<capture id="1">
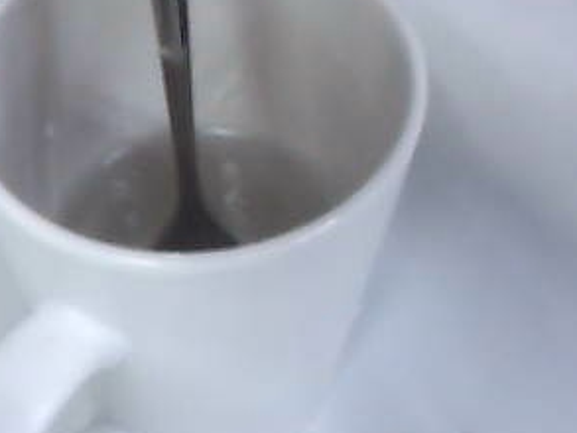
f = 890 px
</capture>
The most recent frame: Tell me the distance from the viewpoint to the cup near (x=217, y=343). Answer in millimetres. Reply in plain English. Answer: It's about 158 mm away.
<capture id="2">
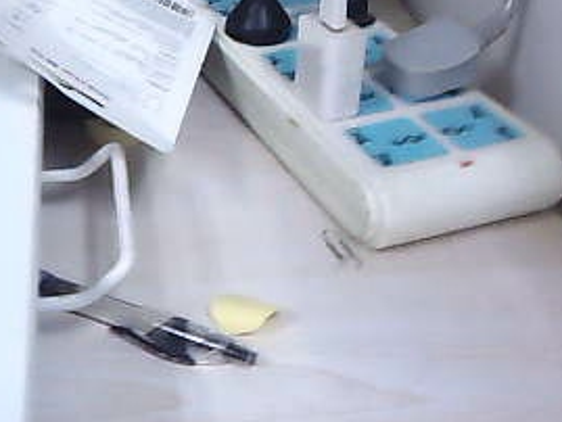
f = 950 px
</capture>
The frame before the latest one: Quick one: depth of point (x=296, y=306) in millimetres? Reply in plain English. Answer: Roughly 157 mm.
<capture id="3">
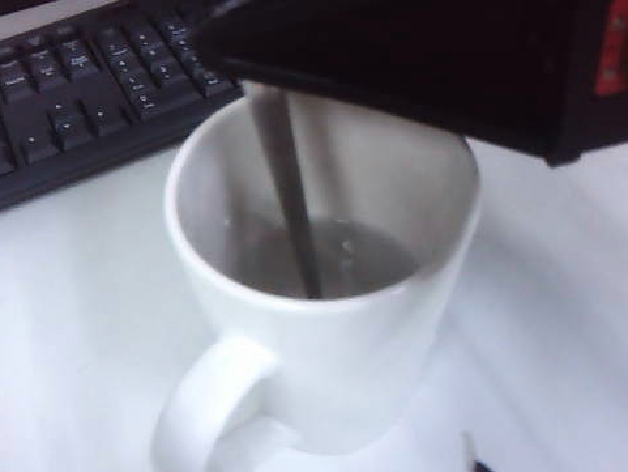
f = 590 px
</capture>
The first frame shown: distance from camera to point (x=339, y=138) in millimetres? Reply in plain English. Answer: About 196 mm.
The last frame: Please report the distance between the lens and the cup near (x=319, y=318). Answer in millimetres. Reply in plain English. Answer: About 136 mm.
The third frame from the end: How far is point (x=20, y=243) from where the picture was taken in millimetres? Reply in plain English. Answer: 144 mm.
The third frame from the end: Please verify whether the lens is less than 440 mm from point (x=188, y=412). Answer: yes
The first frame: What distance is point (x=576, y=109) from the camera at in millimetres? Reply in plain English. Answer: 320 mm, roughly.
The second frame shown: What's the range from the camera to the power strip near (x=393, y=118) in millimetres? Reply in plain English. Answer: Approximately 447 mm.
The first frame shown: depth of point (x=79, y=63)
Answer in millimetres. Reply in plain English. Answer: That's 189 mm.
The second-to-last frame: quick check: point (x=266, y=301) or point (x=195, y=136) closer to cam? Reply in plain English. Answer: Point (x=266, y=301) sits closer.
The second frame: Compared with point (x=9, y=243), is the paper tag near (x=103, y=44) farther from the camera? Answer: yes
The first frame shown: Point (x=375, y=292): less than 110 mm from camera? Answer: no
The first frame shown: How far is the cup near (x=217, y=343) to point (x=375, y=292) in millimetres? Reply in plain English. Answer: That's roughly 123 mm.
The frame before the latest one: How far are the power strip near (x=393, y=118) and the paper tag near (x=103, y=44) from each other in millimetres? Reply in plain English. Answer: Roughly 139 mm in a straight line.
